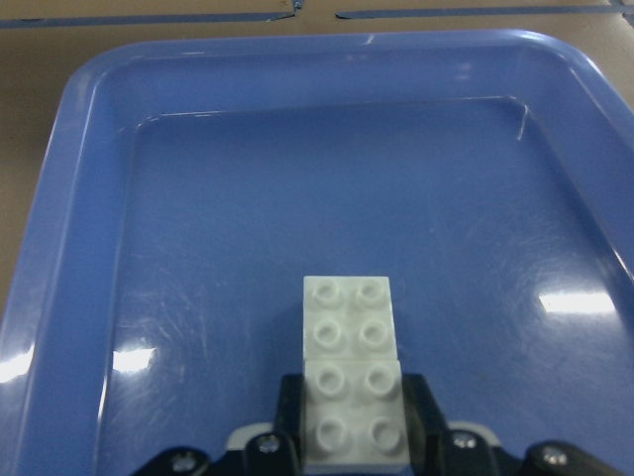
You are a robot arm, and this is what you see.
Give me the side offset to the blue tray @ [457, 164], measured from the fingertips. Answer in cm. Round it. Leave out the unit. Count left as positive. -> -6
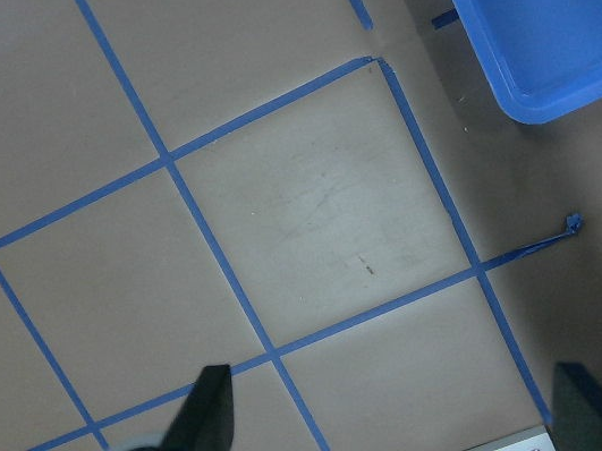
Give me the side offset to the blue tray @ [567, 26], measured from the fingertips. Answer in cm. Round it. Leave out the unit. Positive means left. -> -18
